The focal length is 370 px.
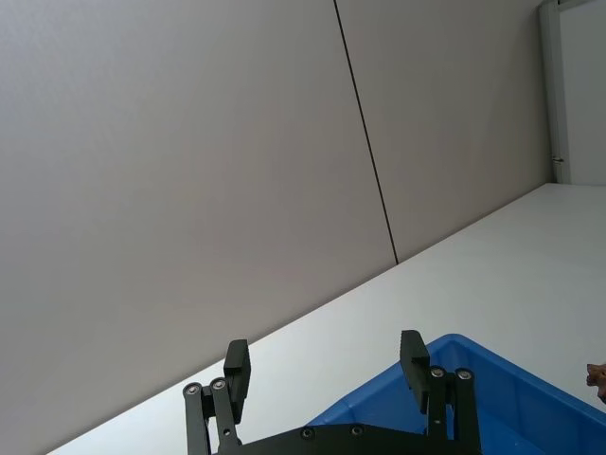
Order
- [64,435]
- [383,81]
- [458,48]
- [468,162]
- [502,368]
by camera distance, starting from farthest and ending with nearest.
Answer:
[468,162], [458,48], [383,81], [64,435], [502,368]

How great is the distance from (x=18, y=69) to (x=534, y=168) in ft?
2.85

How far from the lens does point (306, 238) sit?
566 mm

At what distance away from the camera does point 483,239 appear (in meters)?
0.65

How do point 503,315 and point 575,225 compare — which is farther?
point 575,225

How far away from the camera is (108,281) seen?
0.45m

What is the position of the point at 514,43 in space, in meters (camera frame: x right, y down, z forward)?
(0.390, -0.332, 0.687)

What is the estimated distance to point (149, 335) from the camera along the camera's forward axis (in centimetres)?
47.9

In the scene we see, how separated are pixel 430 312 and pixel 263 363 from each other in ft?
0.76

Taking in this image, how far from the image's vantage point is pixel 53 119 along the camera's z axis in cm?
40.4

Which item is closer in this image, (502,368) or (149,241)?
(502,368)

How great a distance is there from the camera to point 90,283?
1.439 feet

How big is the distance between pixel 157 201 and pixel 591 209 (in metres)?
0.70

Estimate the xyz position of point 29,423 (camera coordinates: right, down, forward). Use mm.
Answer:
(-317, 232, 428)

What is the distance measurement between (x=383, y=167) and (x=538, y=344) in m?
0.33

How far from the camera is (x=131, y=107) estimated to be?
43.6cm

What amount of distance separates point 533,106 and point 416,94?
0.30 m

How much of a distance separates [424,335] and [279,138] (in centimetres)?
32.2

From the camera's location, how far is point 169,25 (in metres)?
0.44

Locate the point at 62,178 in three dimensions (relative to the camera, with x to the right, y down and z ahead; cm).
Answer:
(-27.0, -4.8, 41.4)

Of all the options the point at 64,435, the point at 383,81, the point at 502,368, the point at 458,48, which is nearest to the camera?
the point at 502,368

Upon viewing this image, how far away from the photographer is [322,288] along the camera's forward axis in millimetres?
592
